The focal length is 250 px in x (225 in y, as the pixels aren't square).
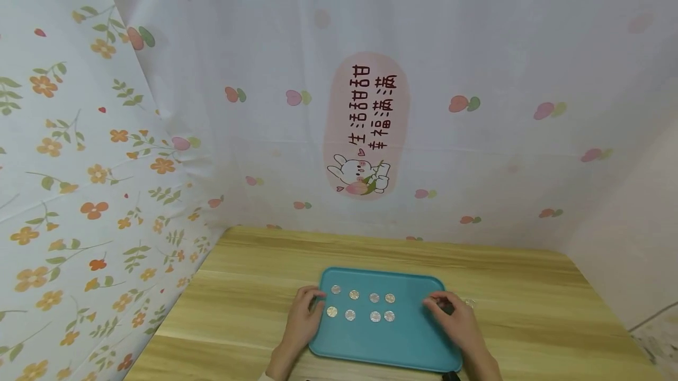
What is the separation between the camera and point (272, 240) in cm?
74.4

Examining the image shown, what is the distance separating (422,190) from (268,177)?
1.253 feet

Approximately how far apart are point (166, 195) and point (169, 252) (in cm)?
14.4

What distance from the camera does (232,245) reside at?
730 mm

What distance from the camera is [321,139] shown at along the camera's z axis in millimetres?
538

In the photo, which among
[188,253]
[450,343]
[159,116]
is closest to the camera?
[159,116]

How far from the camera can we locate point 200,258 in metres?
0.68

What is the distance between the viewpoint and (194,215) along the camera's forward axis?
62.1cm

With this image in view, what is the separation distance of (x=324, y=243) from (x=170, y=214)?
0.40 metres

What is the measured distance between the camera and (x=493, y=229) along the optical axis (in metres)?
0.67

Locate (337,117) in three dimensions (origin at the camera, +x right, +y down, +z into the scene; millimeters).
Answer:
(4, -162, 495)

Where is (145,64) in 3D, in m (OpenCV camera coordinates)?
(-0.298, -0.220, 0.389)

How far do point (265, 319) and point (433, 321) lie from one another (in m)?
0.37

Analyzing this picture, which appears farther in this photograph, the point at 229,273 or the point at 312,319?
the point at 229,273

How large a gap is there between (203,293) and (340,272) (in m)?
0.34

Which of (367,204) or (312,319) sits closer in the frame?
(312,319)

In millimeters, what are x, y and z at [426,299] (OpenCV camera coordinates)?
(196, 259, 533)

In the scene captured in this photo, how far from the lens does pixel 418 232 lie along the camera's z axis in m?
0.72

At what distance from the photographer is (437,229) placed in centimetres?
69.7

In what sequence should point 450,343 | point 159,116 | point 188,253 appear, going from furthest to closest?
point 188,253, point 450,343, point 159,116

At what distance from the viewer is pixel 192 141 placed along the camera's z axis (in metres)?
0.49

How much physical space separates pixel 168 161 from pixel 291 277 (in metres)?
0.41

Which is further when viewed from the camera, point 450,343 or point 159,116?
point 450,343
